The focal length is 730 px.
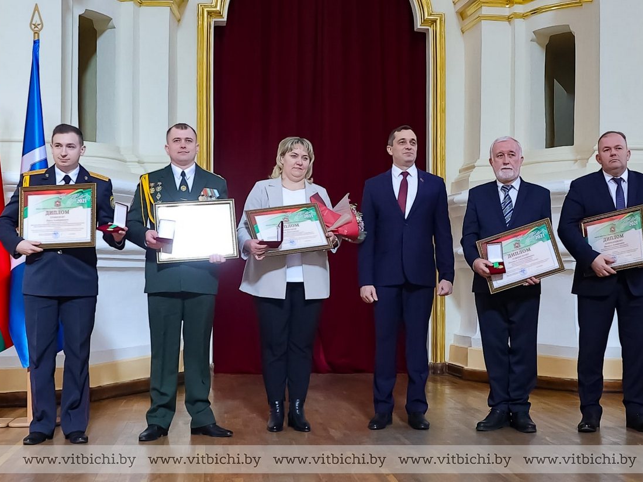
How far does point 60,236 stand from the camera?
3.30m

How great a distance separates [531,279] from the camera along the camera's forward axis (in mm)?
3399

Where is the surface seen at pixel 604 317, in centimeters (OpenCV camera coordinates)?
(138, 37, 354)

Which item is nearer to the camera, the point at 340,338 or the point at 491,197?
the point at 491,197

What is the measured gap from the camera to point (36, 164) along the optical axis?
388 cm

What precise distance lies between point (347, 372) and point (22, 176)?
3.17 meters

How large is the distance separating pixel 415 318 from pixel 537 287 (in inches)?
24.0

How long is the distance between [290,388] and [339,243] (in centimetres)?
76

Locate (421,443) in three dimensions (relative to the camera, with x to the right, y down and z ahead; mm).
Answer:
(448, 910, 3277)

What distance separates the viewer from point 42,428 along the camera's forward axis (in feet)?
11.0

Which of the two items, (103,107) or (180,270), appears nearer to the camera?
(180,270)

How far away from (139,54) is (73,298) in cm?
264

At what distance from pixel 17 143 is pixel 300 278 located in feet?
6.86

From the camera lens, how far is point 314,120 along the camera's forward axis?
5912 millimetres

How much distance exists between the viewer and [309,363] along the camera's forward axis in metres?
3.61

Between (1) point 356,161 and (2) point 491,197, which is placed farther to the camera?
(1) point 356,161

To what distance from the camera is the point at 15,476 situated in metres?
2.76

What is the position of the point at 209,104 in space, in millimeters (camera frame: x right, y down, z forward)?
(-874, -1068, 5713)

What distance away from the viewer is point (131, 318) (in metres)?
5.08

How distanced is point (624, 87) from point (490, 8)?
128 cm

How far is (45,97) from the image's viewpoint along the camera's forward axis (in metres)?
4.50
